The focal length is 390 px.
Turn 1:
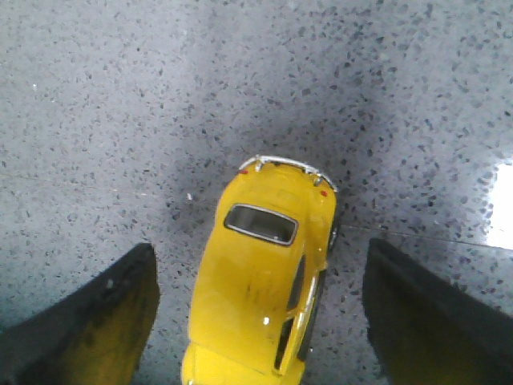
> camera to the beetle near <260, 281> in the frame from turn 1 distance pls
13 centimeters
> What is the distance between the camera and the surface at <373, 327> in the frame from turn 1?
10 centimeters
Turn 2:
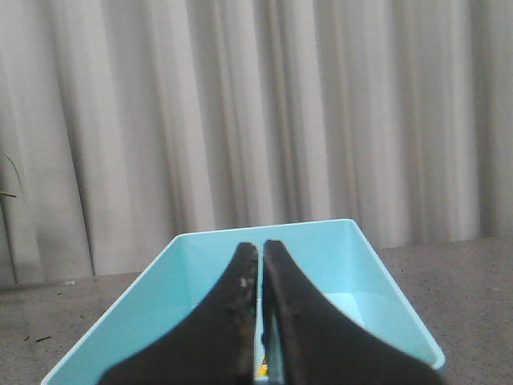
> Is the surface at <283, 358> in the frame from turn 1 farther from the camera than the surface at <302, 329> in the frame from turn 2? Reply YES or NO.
YES
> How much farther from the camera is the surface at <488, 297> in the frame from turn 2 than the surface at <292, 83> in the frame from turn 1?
34 centimeters
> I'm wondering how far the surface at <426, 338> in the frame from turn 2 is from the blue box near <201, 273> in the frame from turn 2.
35 centimeters
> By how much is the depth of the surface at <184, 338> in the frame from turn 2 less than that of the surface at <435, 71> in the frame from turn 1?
8 centimeters
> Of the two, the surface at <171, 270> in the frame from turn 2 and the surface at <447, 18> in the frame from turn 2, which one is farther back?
The surface at <447, 18> in the frame from turn 2
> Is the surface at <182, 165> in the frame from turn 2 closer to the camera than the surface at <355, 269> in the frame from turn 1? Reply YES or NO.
NO
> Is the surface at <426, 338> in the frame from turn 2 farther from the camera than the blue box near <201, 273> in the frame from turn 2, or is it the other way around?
The blue box near <201, 273> in the frame from turn 2
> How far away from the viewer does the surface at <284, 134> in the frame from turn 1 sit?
16 centimeters
